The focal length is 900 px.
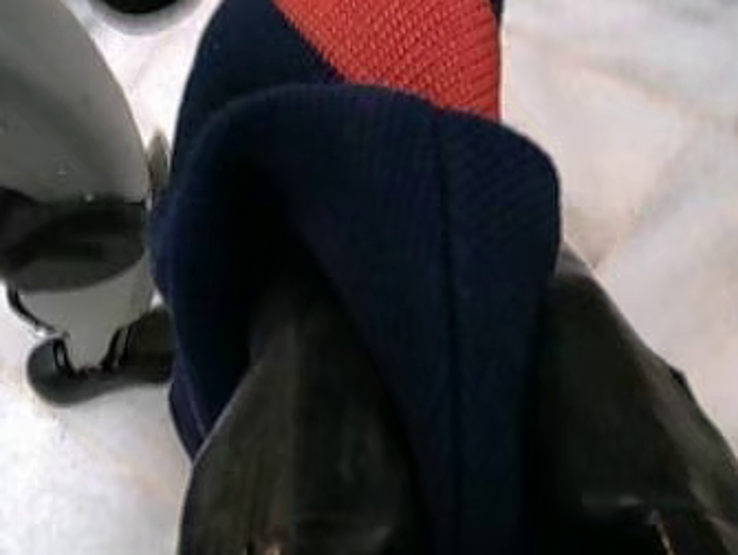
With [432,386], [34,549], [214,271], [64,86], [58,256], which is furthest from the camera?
[34,549]

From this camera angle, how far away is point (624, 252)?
82.0 cm

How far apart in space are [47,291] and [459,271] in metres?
0.41

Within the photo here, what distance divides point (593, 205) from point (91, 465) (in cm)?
51.3

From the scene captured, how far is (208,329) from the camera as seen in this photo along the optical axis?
0.09 meters

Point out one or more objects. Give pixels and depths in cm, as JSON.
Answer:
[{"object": "navy garment", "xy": [391, 203], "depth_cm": 6.5}]

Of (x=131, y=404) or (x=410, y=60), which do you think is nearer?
(x=410, y=60)

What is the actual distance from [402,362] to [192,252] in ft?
0.09

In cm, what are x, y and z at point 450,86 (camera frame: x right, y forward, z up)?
(0.7, 7.7, 1.6)

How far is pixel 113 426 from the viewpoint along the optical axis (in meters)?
0.77

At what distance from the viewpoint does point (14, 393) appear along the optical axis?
30.99 inches

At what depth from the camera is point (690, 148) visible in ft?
2.81

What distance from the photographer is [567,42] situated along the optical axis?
2.937 ft

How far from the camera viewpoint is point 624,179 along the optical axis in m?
0.84

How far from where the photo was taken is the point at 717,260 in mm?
816

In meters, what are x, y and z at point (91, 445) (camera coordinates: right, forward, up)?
(-0.243, 0.769, -0.148)

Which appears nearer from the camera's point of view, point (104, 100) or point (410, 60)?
point (410, 60)
